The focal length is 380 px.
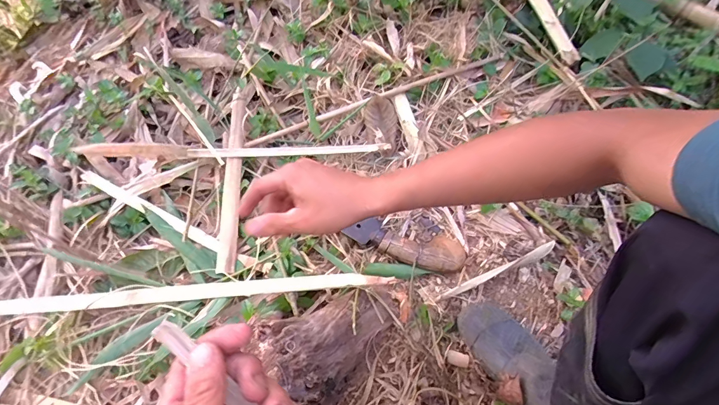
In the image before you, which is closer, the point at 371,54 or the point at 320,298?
the point at 320,298

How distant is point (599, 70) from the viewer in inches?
31.82

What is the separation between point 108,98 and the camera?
885 mm

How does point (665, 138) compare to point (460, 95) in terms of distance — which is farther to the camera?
point (460, 95)

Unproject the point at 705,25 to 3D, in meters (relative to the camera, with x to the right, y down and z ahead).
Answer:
(0.902, -0.461, 0.975)

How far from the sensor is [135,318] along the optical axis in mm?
661

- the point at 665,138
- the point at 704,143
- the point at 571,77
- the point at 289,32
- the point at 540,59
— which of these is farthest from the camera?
the point at 289,32

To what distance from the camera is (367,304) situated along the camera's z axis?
2.013 feet

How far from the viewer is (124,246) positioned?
0.754 meters

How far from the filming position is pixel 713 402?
9.98 inches

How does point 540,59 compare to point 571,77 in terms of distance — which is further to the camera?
point 540,59

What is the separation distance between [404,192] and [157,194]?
64.2 cm

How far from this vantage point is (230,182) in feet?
2.527

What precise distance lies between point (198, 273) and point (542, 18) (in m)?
1.012

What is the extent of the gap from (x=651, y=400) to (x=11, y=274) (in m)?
0.986

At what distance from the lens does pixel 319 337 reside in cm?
49.1

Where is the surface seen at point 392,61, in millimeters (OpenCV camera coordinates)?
(78, -327, 871)

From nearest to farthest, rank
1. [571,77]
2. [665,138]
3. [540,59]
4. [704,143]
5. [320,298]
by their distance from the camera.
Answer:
[704,143] → [665,138] → [320,298] → [571,77] → [540,59]

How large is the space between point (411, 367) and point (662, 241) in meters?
0.414

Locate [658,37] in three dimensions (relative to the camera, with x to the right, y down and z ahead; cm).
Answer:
(71.6, -39.4, 89.7)

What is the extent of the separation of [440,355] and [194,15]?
106.9cm

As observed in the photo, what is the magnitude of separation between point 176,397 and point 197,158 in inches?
25.88

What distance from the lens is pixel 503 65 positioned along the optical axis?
88.5 cm
